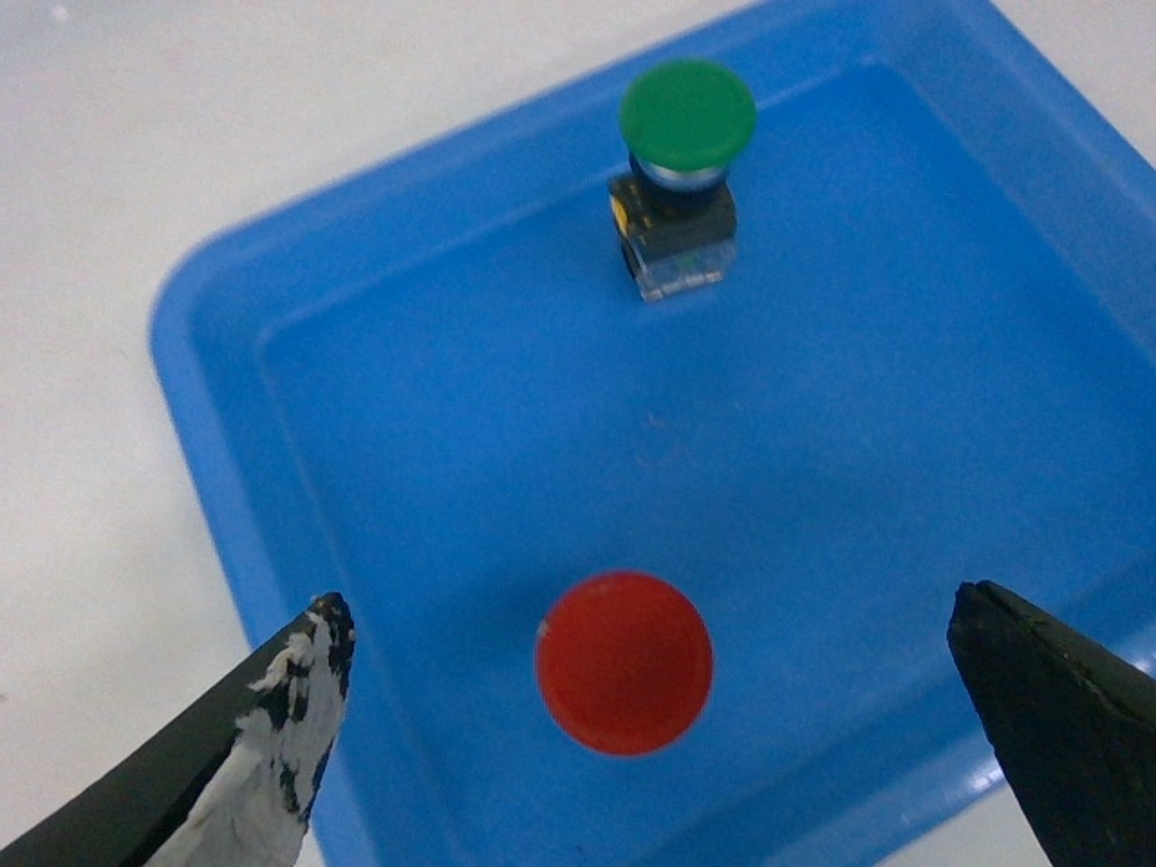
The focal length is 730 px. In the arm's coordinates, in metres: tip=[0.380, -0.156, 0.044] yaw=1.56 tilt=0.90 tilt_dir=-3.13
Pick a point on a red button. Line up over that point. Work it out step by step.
Red button: at (625, 663)
Where the gripper would land: (647, 654)
Gap right in the picture ≈ -0.005 m
Gap up in the picture ≈ -0.002 m
Picture right, in the arm's axes = (cos(yaw), sin(yaw)) = (cos(1.56), sin(1.56)) = (0.011, 1.000)
Picture up, in the arm's axes = (-sin(yaw), cos(yaw)) = (-1.000, 0.011)
Move = gap right × picture right + gap up × picture up = -0.005 × (0.011, 1.000) + (-0.002) × (-1.000, 0.011) = (0.002, -0.005) m
New position = tip + move = (0.380, -0.156) + (0.002, -0.005) = (0.382, -0.161) m
Distance to move = √(0.002² + (-0.005)²) = 0.005 m
Lined up before the move (within 0.02 m)? 0.005 < 0.02, so yes
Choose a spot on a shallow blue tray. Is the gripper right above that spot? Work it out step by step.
Shallow blue tray: at (452, 416)
Where the gripper would land: (647, 654)
Gap right in the picture ≈ -0.063 m
Gap up in the picture ≈ 0.091 m
Picture right, in the arm's axes = (cos(yaw), sin(yaw)) = (cos(1.56), sin(1.56)) = (0.011, 1.000)
Picture up, in the arm's axes = (-sin(yaw), cos(yaw)) = (-1.000, 0.011)
Move = gap right × picture right + gap up × picture up = -0.063 × (0.011, 1.000) + 0.091 × (-1.000, 0.011) = (-0.092, -0.062) m
New position = tip + move = (0.380, -0.156) + (-0.092, -0.062) = (0.288, -0.218) m
Distance to move = √((-0.092)² + (-0.062)²) = 0.111 m
Lined up (within 0.02 m)? 0.111 ≥ 0.02, so no
